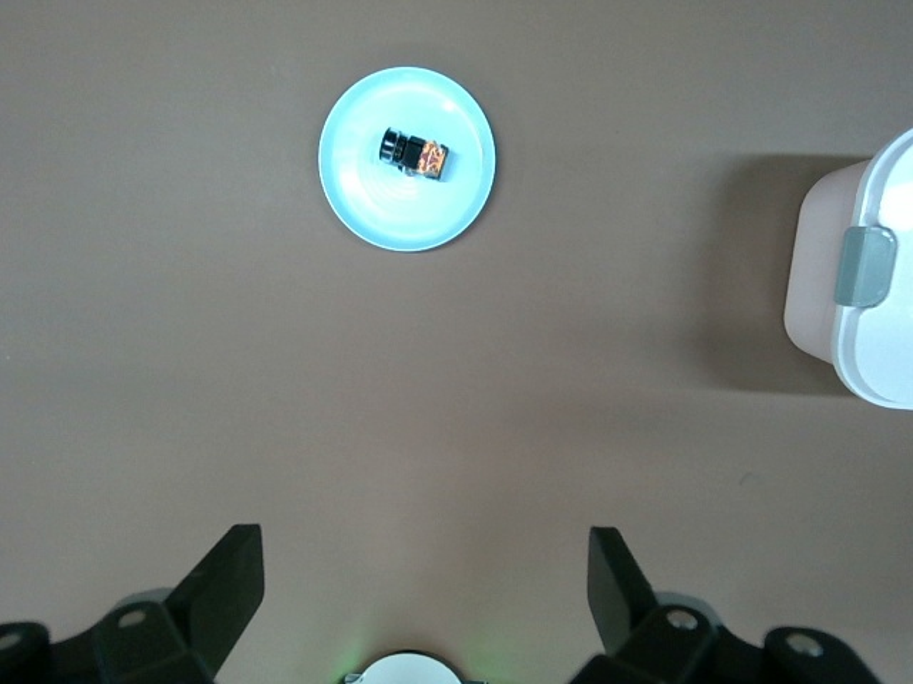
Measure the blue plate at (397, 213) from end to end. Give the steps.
Real span: about 18.5 cm
Edges: (406, 67), (406, 250)
Apparent span = 250 - 67 = 183 px
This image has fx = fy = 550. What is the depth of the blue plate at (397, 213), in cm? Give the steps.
Depth = focal length * real span / apparent span = 550 * 18.5 / 183 = 55.6 cm
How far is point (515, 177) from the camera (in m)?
0.591
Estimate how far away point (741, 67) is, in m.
0.563
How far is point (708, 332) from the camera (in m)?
0.614
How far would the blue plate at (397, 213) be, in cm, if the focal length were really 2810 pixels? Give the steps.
Depth = focal length * real span / apparent span = 2810 * 18.5 / 183 = 284.1 cm
